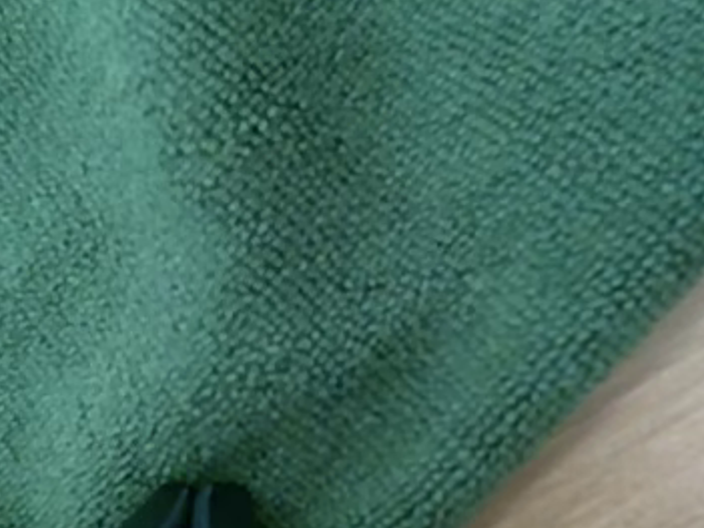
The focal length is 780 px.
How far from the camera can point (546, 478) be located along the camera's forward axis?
107mm

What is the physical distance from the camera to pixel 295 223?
0.11m

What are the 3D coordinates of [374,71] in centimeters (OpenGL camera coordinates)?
(0.3, 2.7, -11.1)

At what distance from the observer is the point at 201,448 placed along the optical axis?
0.11 metres

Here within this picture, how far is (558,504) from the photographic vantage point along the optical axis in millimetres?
108

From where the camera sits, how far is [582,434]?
106mm

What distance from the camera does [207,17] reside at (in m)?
0.11

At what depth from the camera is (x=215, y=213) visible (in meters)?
0.11

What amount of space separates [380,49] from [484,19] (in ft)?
0.05

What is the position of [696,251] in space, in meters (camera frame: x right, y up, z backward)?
(0.042, 0.001, -0.099)

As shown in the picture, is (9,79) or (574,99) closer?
(574,99)

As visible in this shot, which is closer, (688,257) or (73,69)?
(688,257)

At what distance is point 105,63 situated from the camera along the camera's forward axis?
118mm

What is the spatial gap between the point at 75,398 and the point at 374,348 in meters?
0.05

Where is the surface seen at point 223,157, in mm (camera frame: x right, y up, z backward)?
(-18, 15, -111)

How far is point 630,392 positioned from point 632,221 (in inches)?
0.91

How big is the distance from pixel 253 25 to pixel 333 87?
0.57 inches

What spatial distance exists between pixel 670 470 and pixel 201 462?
0.06 meters

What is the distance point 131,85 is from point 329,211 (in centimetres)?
3.6

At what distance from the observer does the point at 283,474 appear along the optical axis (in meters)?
0.11
